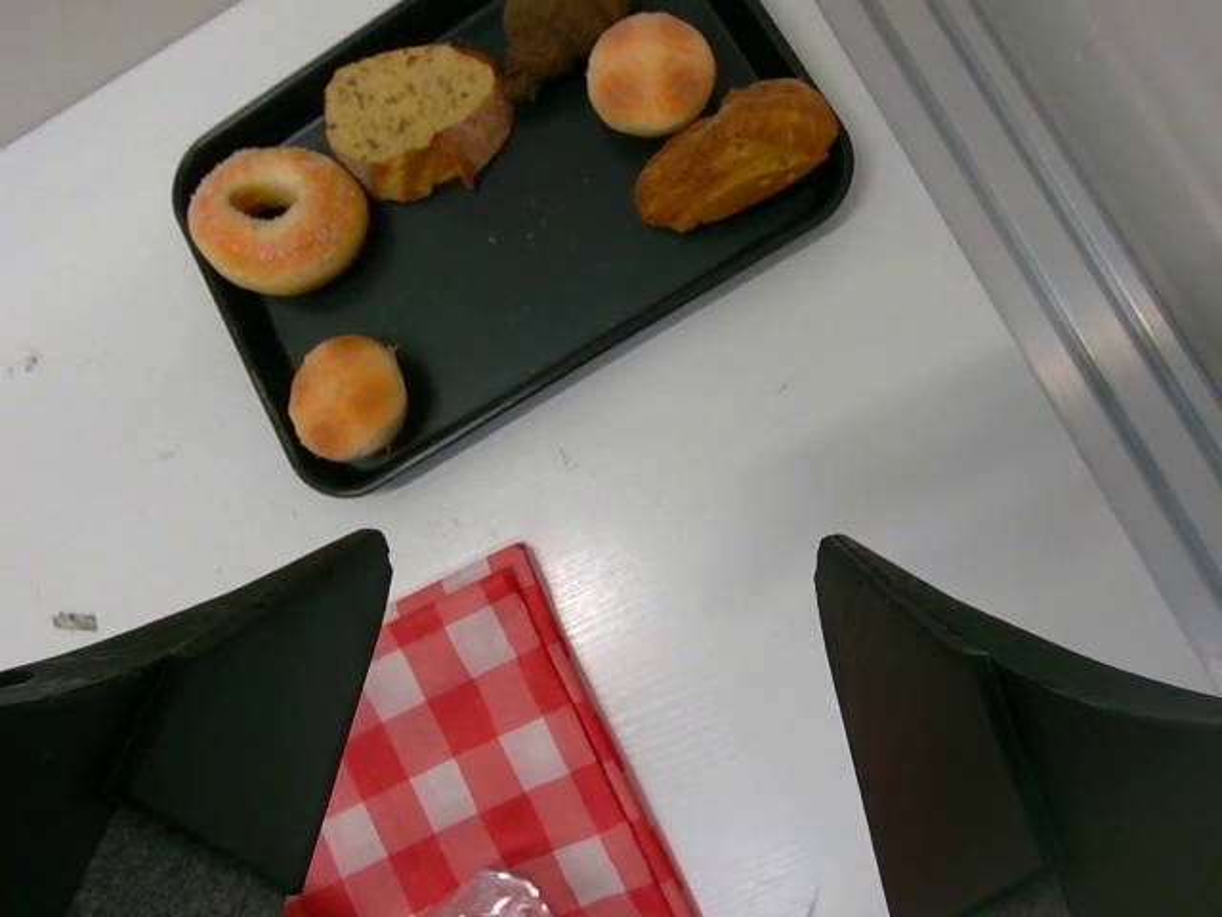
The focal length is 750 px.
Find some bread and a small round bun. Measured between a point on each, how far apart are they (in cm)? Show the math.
Bread: at (417, 115), depth ~ 41.4 cm
Small round bun: at (350, 392), depth ~ 39.4 cm
Offset in the image plane ~ 15.8 cm
Depth offset = 41.4 - 39.4 = 2.0 cm
Straight-line distance = sqrt(offset in the image plane**2 + depth offset**2) = sqrt(15.8**2 + 2.0**2) = 15.9 cm
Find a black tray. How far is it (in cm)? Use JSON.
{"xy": [499, 285], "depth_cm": 42.1}
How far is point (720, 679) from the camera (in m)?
0.38
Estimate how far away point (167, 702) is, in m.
0.08
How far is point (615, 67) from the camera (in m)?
0.38
